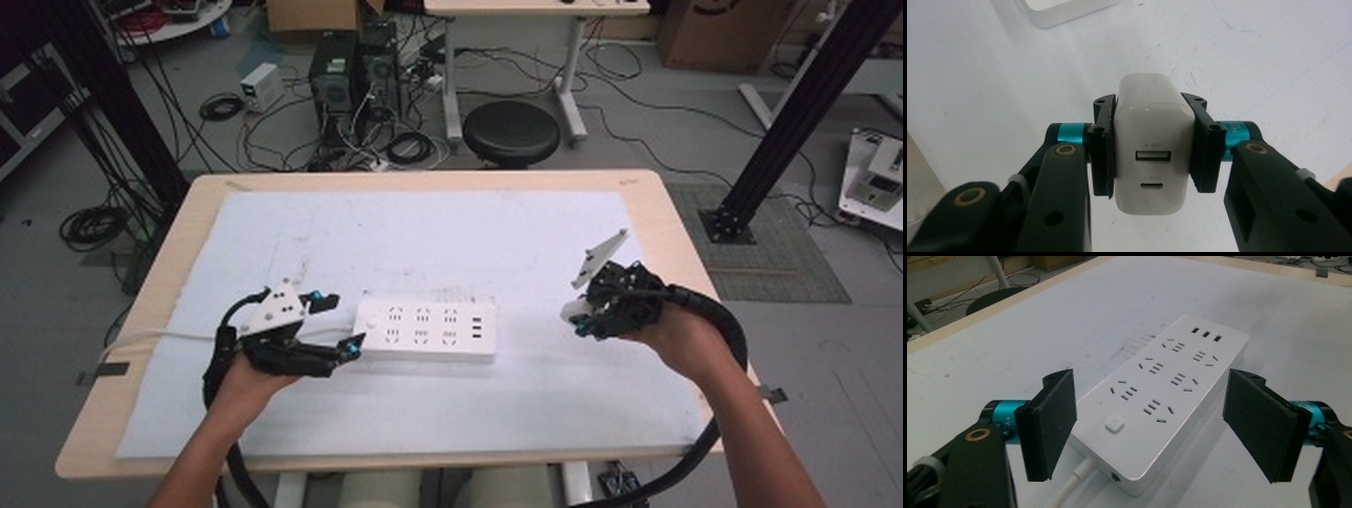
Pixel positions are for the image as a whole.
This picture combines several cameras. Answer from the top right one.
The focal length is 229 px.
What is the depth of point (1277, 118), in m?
0.245
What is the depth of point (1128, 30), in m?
0.216
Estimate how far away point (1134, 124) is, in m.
0.088
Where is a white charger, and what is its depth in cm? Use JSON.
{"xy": [1148, 144], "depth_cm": 9.1}
